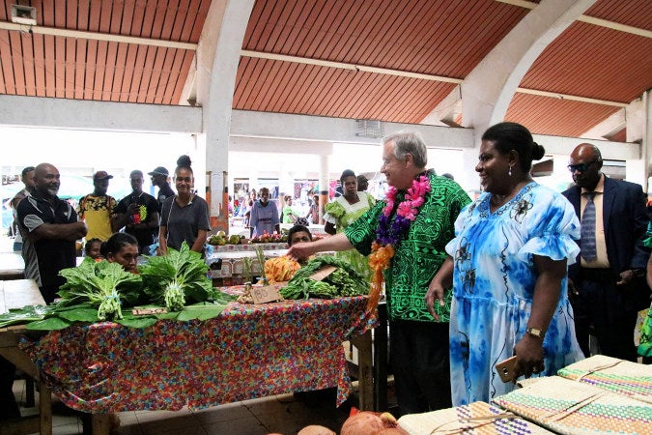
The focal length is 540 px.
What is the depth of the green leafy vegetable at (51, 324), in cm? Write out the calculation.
Opposite edges: (25, 327), (70, 322)
Real span ≈ 22.0 cm
Apparent span = sqrt((70 - 25)^2 + (327 - 322)^2) = 45 px
Depth = focal length * real span / apparent span = 540 * 22.0 / 45 = 264.0 cm
